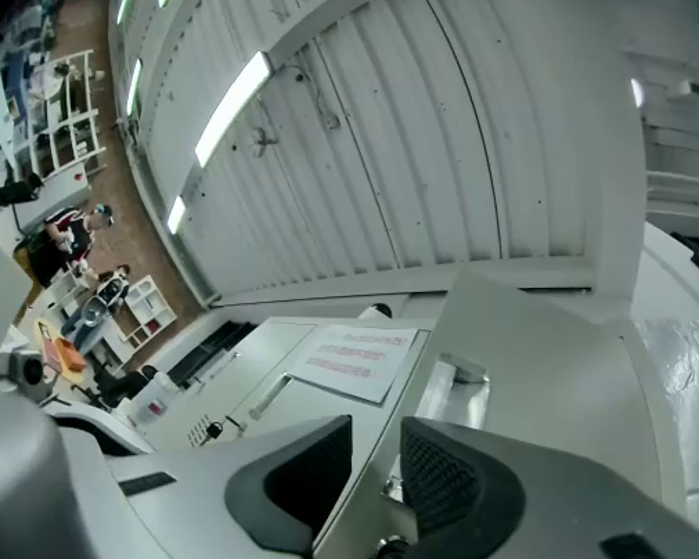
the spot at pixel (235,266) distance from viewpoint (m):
3.1
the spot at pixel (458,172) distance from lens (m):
1.1
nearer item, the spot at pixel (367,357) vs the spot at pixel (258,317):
spot at pixel (367,357)
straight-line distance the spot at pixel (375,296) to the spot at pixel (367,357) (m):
1.2
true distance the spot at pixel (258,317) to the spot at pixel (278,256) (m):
1.1
